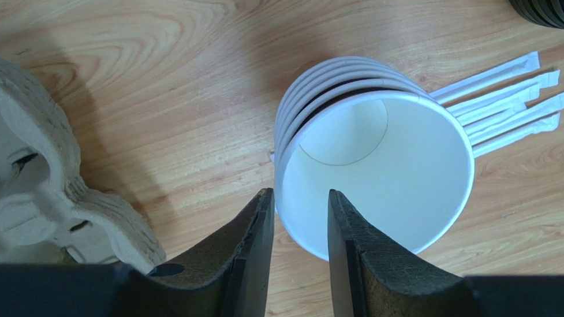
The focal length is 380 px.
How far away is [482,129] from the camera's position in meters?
0.32

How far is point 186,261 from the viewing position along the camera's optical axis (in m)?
0.08

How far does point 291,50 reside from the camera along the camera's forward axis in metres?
0.29

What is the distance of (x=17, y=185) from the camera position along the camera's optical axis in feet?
0.87

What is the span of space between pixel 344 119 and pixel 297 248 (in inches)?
6.45

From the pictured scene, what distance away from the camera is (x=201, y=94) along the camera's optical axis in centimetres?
30.2

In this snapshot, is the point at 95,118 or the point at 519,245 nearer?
the point at 95,118

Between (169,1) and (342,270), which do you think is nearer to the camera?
(342,270)

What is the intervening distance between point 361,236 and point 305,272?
0.30 m

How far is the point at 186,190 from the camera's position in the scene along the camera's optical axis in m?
0.33

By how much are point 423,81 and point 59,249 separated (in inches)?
12.99

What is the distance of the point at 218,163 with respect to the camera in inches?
12.82

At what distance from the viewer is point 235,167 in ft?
1.08

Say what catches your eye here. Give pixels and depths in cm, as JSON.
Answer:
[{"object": "moulded cardboard cup carrier", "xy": [6, 166], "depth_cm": 28.8}]

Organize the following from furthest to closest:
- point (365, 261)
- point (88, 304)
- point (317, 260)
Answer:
1. point (317, 260)
2. point (365, 261)
3. point (88, 304)

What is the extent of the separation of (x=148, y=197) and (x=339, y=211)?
0.26m

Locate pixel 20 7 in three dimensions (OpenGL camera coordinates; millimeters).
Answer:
(-185, 107, -271)

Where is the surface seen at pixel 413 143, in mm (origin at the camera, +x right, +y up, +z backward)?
(76, 9, -212)
